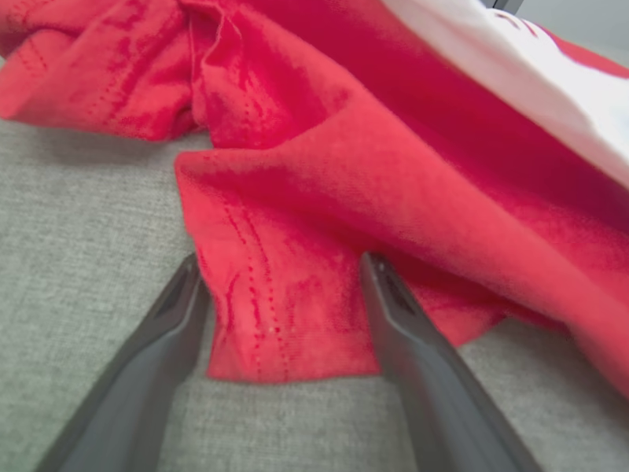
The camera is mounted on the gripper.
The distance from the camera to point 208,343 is 8.8 centimeters.
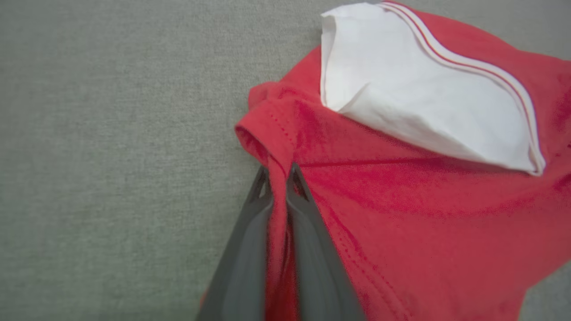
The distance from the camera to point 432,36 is 16.0 centimeters.
